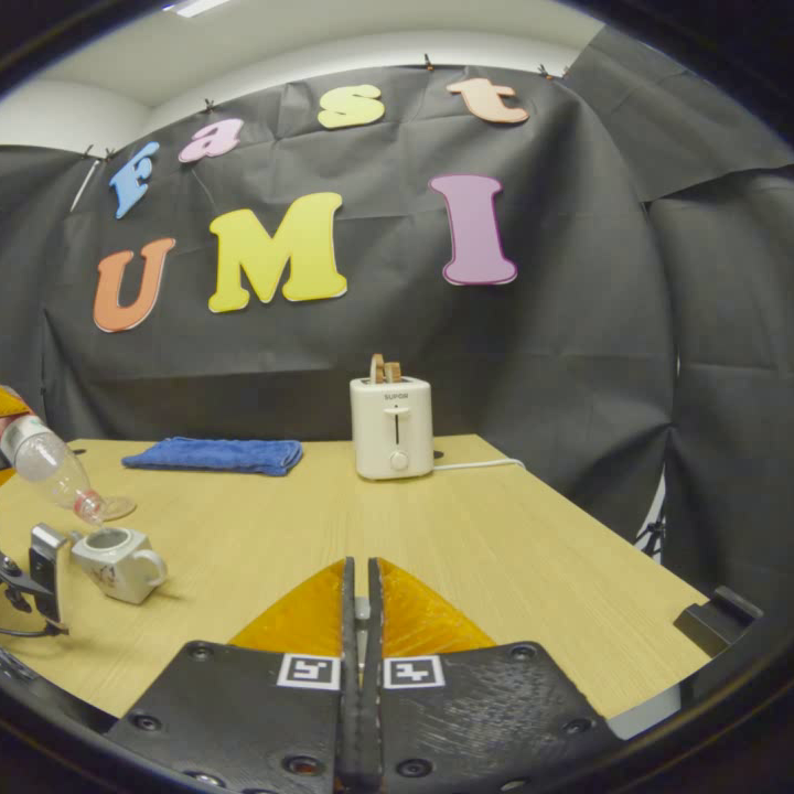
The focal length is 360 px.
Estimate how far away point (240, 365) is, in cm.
87.1
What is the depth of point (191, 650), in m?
0.067
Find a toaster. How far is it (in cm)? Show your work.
Pixel: (392, 427)
Opposite edges: (352, 419), (432, 414)
Apparent size = √((432 - 352)² + (419 - 414)²) = 80 px
Physical size ≈ 12.9 cm
Depth = focal length × physical size / apparent size = 360 × 12.9 / 80 = 58.0 cm
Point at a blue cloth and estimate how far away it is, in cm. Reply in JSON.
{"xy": [215, 454], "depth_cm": 68.3}
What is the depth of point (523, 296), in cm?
68.0
